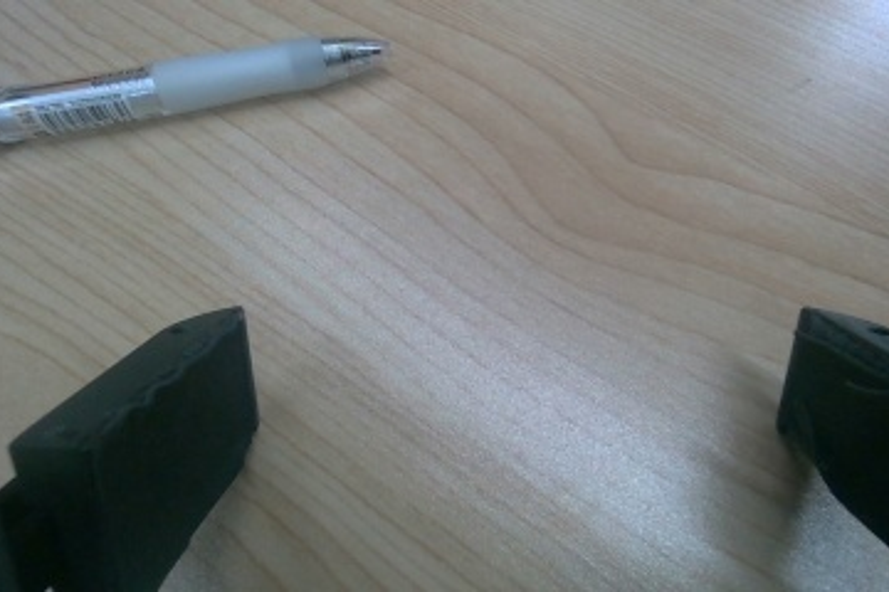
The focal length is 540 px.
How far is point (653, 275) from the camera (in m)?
0.109
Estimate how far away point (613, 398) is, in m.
0.098
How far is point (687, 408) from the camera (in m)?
0.097
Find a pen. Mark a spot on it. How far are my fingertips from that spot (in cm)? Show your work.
Where the fingertips would meet: pixel (510, 326), depth: about 11.2 cm
Pen: pixel (13, 114), depth: about 11.8 cm
Forward = object depth - fingertip depth = 11.8 - 11.2 = 0.6 cm
Right of the fingertips: about -11.0 cm
Down from the fingertips: about -4.7 cm
Total distance = sqrt(forward^2 + right^2 + down^2) = sqrt(0.6^2 + (-11.0)^2 + (-4.7)^2) = 12.0 cm
